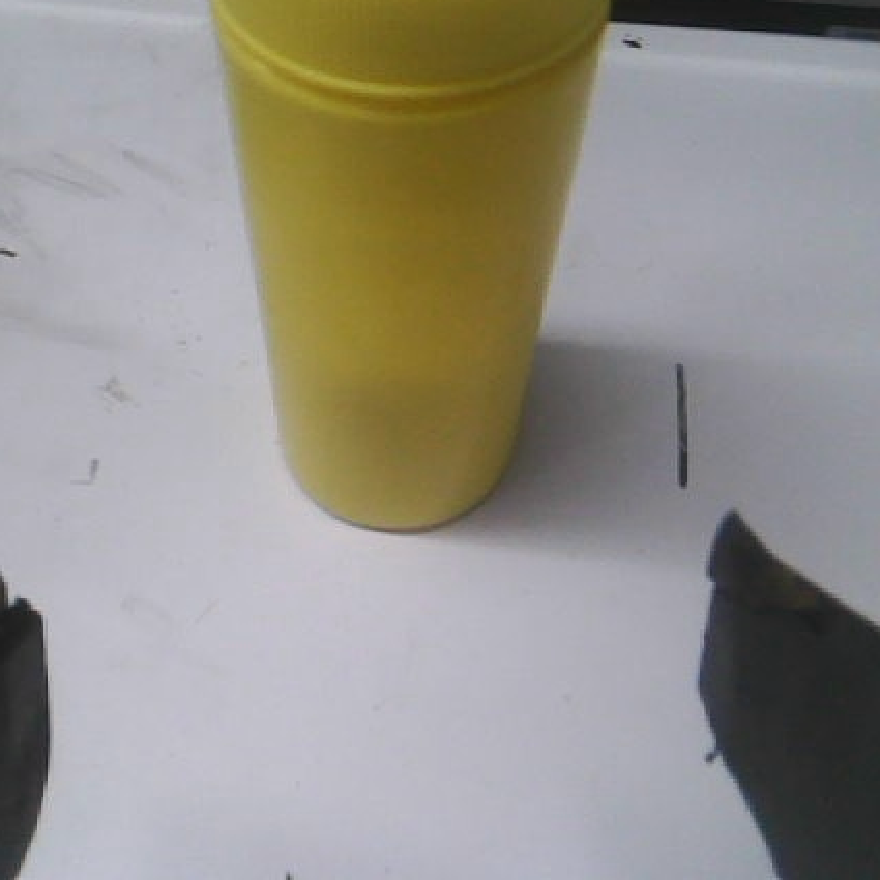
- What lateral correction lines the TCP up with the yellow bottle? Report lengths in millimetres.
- 5 mm to the right.
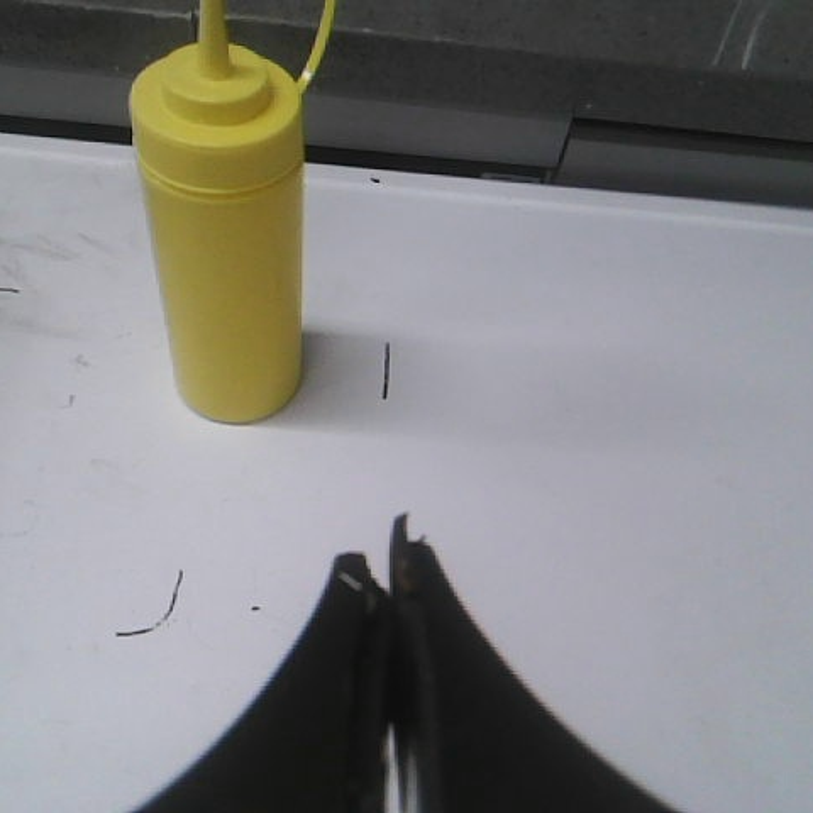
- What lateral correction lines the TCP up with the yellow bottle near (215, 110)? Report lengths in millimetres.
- 57 mm to the left.
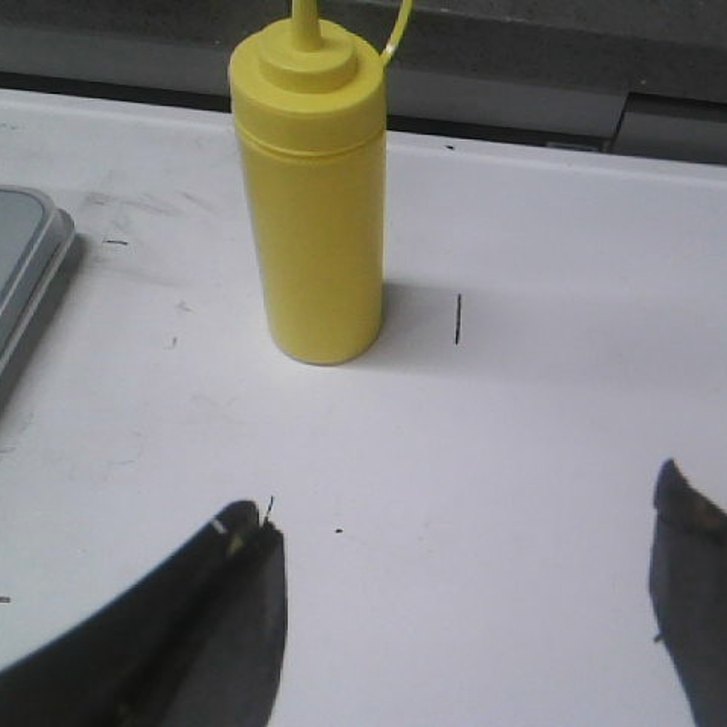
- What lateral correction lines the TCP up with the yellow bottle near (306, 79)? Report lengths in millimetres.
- 57 mm to the left.
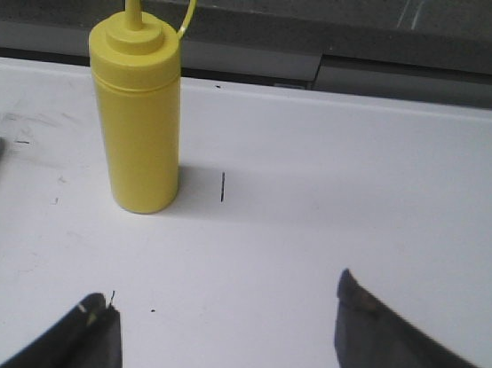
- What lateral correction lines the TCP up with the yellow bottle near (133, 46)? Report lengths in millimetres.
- 57 mm to the left.
